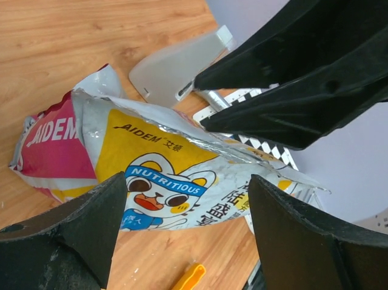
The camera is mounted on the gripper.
### Q: distance between the surface at column 322, row 173 and the bag at column 170, row 163?
[1] 15.7 inches
[2] 30.3 inches
2

### Q: distance between the surface at column 190, row 277 and the surface at column 372, row 177?
[1] 92.5 inches
[2] 48.2 inches
[3] 25.1 inches
3

### Q: distance between the surface at column 217, row 99 and the surface at column 91, row 262?
[1] 42.3 inches
[2] 21.9 inches
[3] 81.6 inches
2

### Q: distance between the surface at column 12, row 171 and the surface at column 281, row 21?
[1] 14.3 inches
[2] 9.5 inches
[3] 6.3 inches
[4] 21.4 inches
1

### For this image, determine the depth of the bag at column 170, row 163.
[1] 6.5 inches
[2] 4.6 inches
[3] 9.2 inches
3

### Pick the nearer of the surface at column 91, row 262 and the surface at column 322, row 173.
[1] the surface at column 322, row 173
[2] the surface at column 91, row 262
2

### For my depth test, please say which of the surface at column 190, row 277 and the surface at column 217, row 99 is the farther object.
[1] the surface at column 190, row 277
[2] the surface at column 217, row 99
2

### Out of the surface at column 281, row 21 and the surface at column 372, row 177, which one is the farther away?
[1] the surface at column 281, row 21
[2] the surface at column 372, row 177
2

